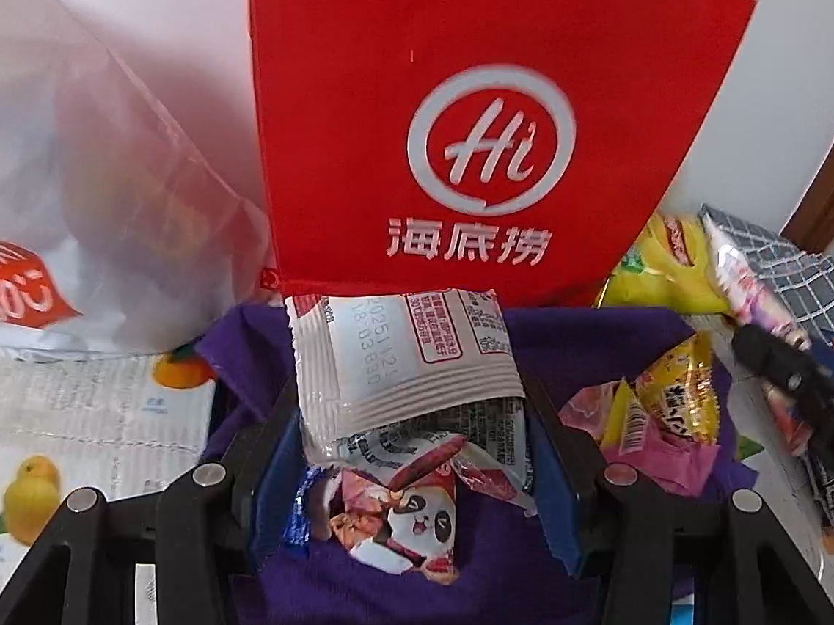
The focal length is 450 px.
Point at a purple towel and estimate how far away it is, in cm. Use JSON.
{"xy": [317, 615], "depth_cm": 17.9}
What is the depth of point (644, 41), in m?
0.17
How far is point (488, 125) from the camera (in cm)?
20.1
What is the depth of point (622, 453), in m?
0.22
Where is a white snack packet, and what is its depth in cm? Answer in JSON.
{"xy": [374, 360], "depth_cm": 9.6}
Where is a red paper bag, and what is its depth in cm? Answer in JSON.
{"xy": [484, 89], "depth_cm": 18.7}
